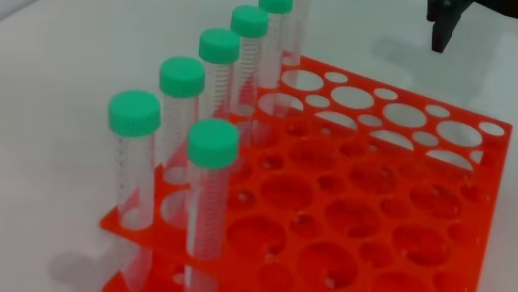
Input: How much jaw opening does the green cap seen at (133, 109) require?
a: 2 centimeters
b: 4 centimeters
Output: a
